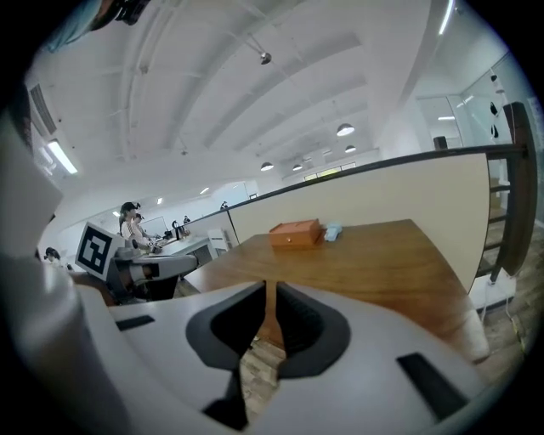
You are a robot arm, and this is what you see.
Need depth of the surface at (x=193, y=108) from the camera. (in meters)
Roughly 2.240 m from the viewpoint.
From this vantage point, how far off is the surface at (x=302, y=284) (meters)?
It's roughly 0.330 m from the lens.
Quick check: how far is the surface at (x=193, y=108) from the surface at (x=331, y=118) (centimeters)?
That's roughly 433.8 cm.
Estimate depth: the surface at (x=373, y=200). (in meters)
Close to 0.502 m.
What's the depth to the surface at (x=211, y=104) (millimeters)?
About 2367 mm.
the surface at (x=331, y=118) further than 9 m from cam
no
